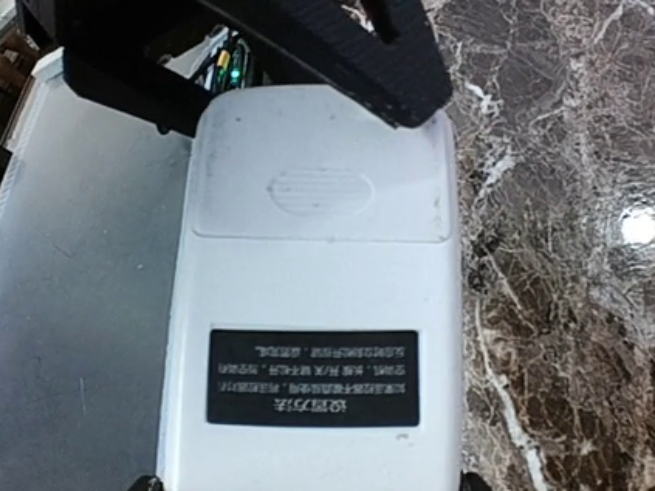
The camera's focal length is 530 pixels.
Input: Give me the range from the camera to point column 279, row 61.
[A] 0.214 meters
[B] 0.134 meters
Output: B
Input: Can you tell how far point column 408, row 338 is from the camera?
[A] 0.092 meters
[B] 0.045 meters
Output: A
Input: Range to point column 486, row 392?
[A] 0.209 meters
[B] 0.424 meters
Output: A
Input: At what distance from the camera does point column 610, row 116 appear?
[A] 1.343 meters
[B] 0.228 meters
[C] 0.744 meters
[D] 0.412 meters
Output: B
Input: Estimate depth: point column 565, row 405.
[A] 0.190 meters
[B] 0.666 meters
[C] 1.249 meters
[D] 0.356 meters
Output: A
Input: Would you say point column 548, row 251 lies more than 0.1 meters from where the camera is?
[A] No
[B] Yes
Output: B
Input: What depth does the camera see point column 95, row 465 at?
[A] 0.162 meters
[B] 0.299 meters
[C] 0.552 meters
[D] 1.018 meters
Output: B
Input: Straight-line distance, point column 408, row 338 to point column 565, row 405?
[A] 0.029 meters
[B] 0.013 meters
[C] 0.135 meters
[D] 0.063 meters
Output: C
